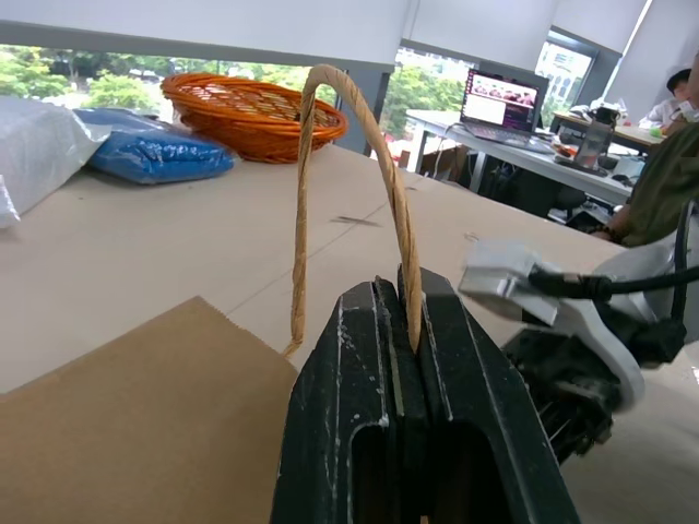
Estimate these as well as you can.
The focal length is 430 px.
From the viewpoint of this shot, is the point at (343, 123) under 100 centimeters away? Yes.
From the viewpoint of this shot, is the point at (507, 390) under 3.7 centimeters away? No.
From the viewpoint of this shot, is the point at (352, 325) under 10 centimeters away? Yes.
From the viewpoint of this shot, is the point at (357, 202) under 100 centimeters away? Yes.
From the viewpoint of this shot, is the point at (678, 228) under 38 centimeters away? Yes.
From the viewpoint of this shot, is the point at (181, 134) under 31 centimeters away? No.
